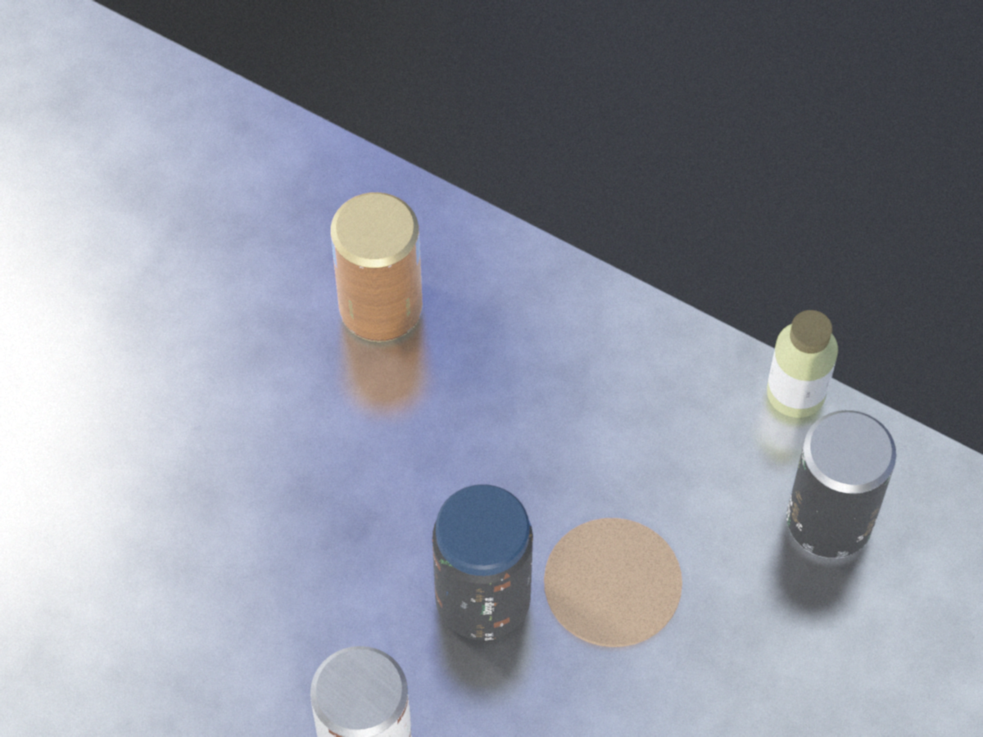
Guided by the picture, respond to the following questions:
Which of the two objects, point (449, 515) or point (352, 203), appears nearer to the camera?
point (449, 515)

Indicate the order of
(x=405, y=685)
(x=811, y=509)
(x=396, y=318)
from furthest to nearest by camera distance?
(x=396, y=318) > (x=811, y=509) > (x=405, y=685)

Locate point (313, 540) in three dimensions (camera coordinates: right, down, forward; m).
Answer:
(-0.134, 0.130, 1.825)

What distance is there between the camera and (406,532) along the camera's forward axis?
1828 millimetres

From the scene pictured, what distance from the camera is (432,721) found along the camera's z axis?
1756 millimetres

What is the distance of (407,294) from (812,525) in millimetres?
354

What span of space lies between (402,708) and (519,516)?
0.523 ft

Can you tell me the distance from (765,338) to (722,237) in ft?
0.47

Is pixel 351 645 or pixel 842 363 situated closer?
pixel 351 645

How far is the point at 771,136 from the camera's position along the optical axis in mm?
2949

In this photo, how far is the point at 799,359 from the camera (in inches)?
71.18

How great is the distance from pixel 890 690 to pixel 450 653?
32.2cm

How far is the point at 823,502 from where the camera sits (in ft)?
5.71

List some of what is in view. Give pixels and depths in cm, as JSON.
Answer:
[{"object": "jar", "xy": [482, 562], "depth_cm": 167.5}, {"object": "can", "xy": [378, 266], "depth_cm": 180.2}]

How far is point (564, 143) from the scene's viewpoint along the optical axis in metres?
2.94

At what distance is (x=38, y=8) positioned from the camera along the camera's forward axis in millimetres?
2061

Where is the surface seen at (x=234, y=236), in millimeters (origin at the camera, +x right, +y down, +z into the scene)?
(-207, -106, 1953)

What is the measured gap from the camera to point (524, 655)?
1.78 m
